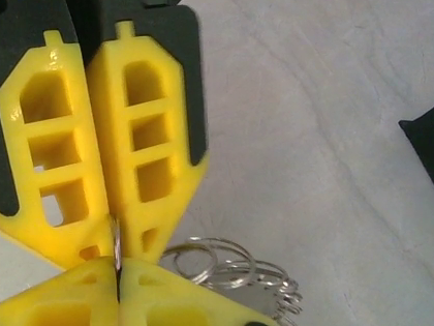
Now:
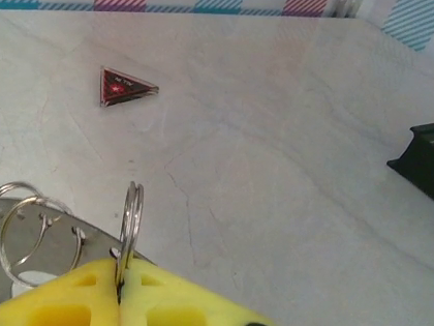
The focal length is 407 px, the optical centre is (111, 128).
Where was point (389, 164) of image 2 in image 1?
[400, 123]
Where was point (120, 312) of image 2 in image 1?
on the gripper
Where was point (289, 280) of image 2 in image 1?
[253, 196]
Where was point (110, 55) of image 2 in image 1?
out of view
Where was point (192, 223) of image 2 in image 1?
hidden
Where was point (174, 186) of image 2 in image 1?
hidden
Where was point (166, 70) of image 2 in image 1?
out of view
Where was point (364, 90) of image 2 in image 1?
[417, 43]
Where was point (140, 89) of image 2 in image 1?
out of view
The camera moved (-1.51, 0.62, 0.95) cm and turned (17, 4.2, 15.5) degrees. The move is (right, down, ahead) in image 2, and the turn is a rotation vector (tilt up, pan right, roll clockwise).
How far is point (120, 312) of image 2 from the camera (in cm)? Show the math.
Same point in image 1: it moves with the camera, so can't triangulate
Estimated depth ≈ 6.8 cm
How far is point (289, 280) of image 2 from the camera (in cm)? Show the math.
Same point in image 1: (253, 196)
Lens distortion: small
Without the rotation = (253, 196) rotated by (-17, -4.2, -15.5) degrees = (261, 285)
Disparity in x = 261 - 289 = -28 px
Pixels from centre = 261 - 111 = 150 px
Depth = (focal length · move right - pixels from centre · move ahead) / disparity = (407 · (-1.51) - 150 · 0.95) / (-28) = (-614.57 - 142.5) / (-28) = -757.07 / (-28) = 27.0 cm
